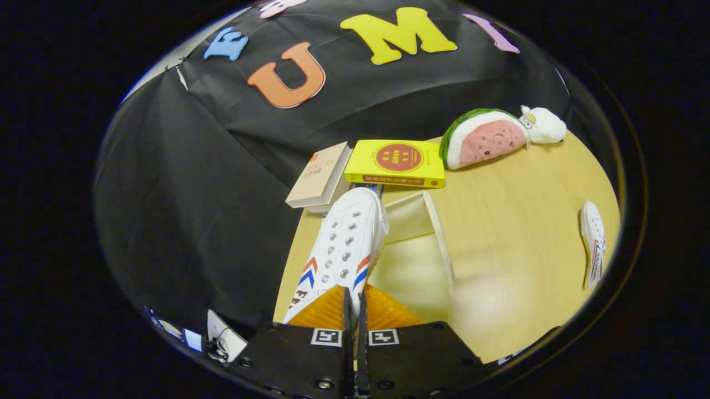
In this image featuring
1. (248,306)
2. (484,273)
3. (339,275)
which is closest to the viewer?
(339,275)

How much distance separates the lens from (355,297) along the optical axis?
4.61 inches

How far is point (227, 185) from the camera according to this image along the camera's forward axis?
2.175 ft

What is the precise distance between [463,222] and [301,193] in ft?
1.496

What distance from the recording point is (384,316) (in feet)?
0.289

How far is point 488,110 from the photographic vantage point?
12.94 inches

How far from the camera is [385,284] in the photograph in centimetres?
32.8

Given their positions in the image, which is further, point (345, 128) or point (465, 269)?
point (345, 128)

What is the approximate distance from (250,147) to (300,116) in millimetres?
341

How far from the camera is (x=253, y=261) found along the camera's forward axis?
727 millimetres

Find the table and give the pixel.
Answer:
[516,221]

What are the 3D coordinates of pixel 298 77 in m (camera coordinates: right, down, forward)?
(-0.253, -0.583, 0.514)

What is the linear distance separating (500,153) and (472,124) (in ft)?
0.401

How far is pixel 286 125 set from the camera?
68.8cm

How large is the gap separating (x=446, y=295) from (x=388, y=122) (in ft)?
2.283

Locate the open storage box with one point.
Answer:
(437, 233)

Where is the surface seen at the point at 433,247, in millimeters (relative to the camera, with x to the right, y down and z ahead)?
(149, 104, 333)

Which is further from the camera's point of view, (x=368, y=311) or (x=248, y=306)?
(x=248, y=306)

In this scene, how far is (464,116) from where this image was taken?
373 mm
